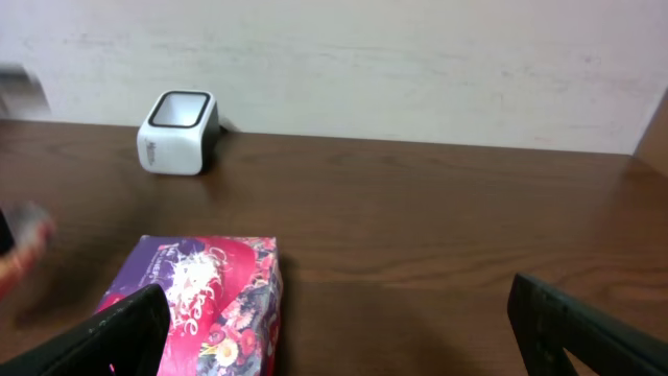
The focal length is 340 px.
Q: What's the spacing between the jaw tips and the pink flowered package seen at 216,275?
A: around 0.165 m
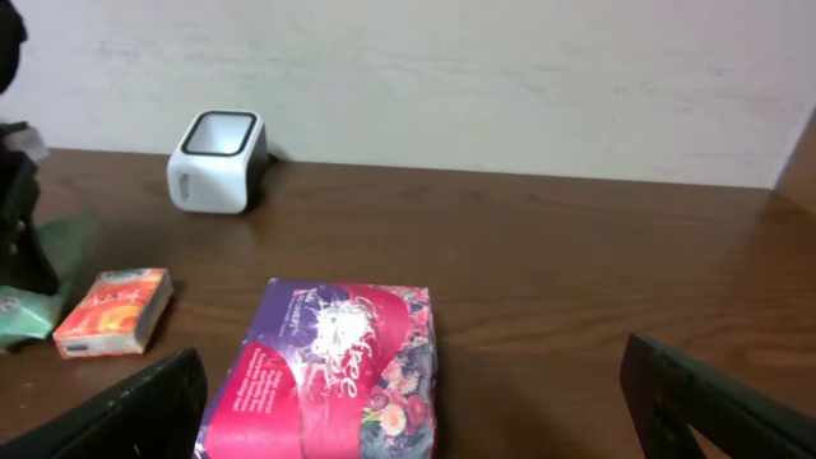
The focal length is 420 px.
Q: What's the spacing between the jaw tips and the orange box seen at 106,329?
A: around 0.275 m
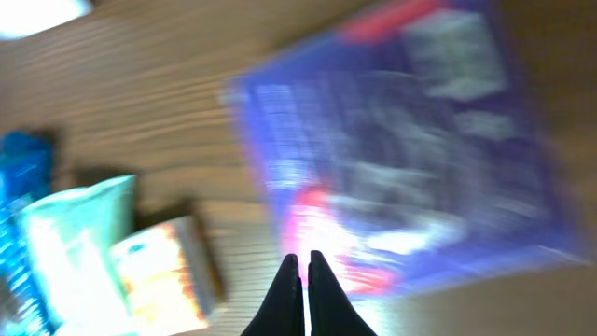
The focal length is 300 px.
Q: What's the spacing between the jaw tips and the blue packet seen at 25,154?
A: around 0.265 m
